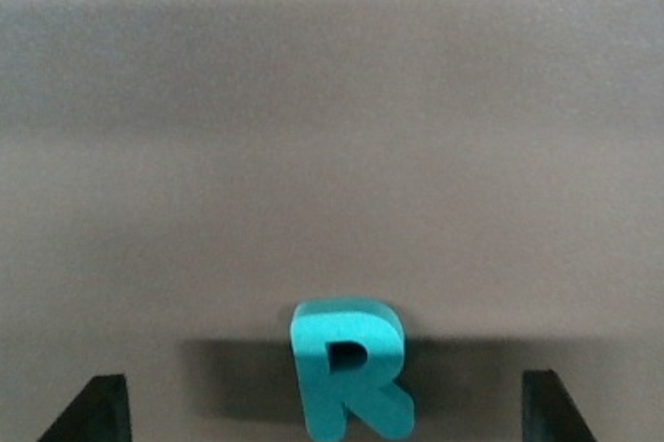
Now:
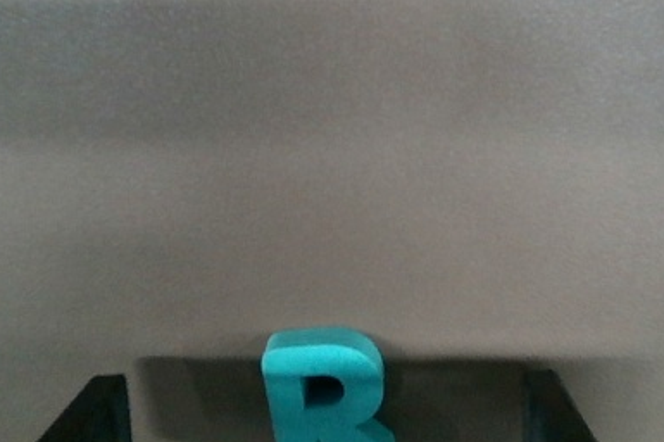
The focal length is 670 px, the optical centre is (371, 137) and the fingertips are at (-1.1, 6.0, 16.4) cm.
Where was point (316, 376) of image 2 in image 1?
[341, 342]
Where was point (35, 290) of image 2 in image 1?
[51, 276]
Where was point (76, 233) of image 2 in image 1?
[86, 222]
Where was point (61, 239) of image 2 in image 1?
[70, 227]
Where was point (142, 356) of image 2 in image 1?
[159, 336]
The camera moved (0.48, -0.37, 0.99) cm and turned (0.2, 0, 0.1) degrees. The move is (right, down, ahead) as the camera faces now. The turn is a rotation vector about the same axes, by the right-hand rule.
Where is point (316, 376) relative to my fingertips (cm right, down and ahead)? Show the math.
Same point in image 1: (341, 342)
Lens distortion: small
Without the rotation = (341, 342) rotated by (-0.2, 0, -0.1) degrees = (341, 345)
Disparity in y = 345 − 376 = -31 px
Pixels from centre = 345 − 137 = 208 px
Depth = (focal length × move down − pixels from centre × move ahead) ÷ disparity = (670 × (-0.37) − 208 × 0.99) ÷ (-31) = (-247.9 − 205.92) ÷ (-31) = -453.82 ÷ (-31) = 14.6 cm
Right of the camera = (x − centre x) × depth ÷ focal length = (316 − 371) × 14.6 ÷ 670 = -1.2 cm
Down from the camera = (y − centre y) × depth ÷ focal length = (376 − 137) × 14.6 ÷ 670 = 5.2 cm
From the fingertips = (right, down, depth) − fingertips = (-1.2, 5.2, 14.6) − (-1.1, 6.0, 16.4) = (-0.1, -0.8, -1.8) cm
If I closed now, would that point be between the fingertips? yes
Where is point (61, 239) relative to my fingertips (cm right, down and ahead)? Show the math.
Same point in image 1: (70, 227)
Lens distortion: small
Without the rotation = (70, 227) rotated by (-0.2, 0, -0.1) degrees = (70, 230)
Disparity in x = 70 − 61 = 9 px, too small to triangulate
Depth ≈ 14.5 cm
Right of the camera = (x − centre x) × depth ÷ focal length = (61 − 371) × 14.5 ÷ 670 = -6.7 cm
Down from the camera = (y − centre y) × depth ÷ focal length = (239 − 137) × 14.5 ÷ 670 = 2.2 cm
From the fingertips = (right, down, depth) − fingertips = (-6.7, 2.2, 14.5) − (-1.1, 6.0, 16.4) = (-5.6, -3.8, -1.9) cm
If I closed now, would that point be between the fingertips? no
